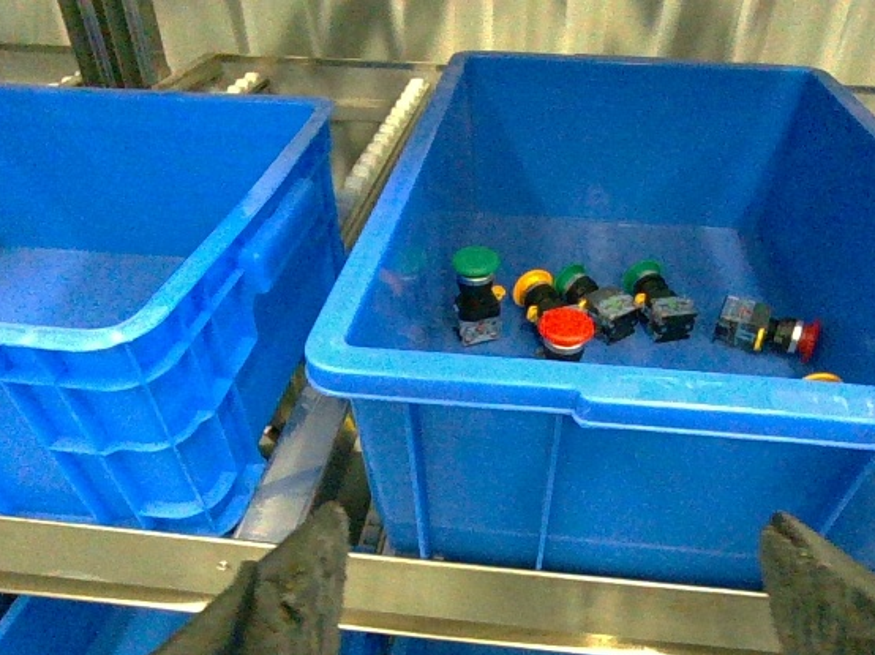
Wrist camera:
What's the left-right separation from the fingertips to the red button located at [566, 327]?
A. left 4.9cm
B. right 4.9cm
B.
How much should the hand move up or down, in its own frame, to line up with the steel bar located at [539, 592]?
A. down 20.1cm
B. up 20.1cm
A.
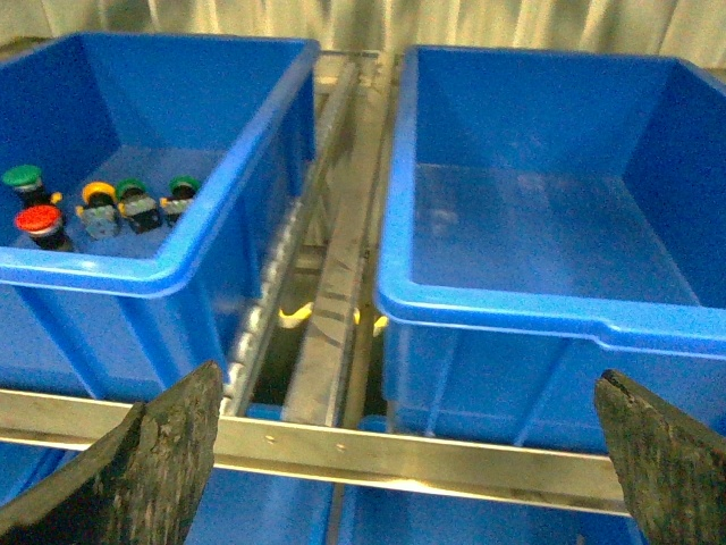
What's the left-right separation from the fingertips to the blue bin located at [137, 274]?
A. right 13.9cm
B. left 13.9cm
B.
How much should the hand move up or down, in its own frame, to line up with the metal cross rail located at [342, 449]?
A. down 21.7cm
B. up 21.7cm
A.
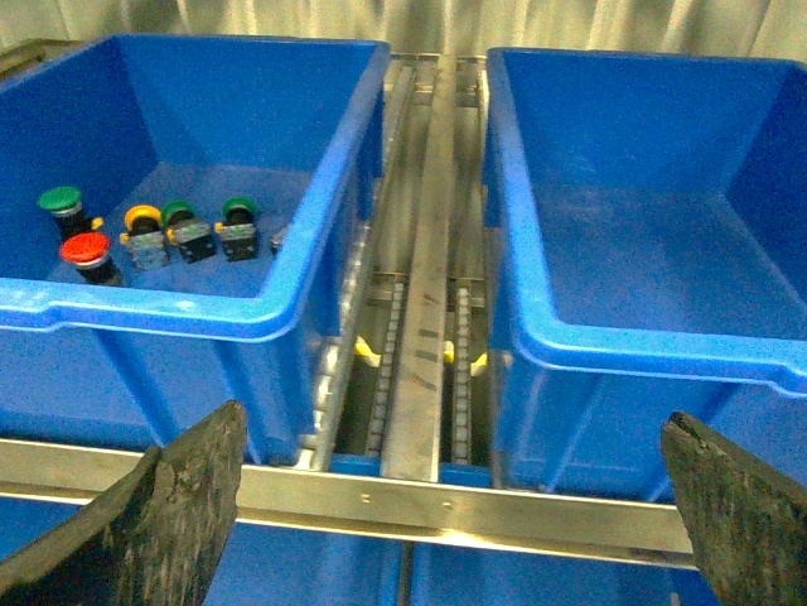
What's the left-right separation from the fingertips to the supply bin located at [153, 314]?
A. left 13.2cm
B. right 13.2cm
A.
